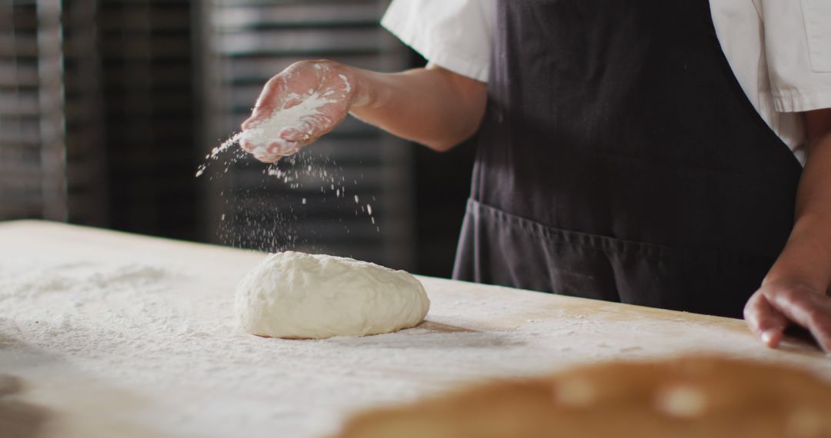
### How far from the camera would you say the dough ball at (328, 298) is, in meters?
about 1.459m

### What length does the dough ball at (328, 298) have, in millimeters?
about 230mm

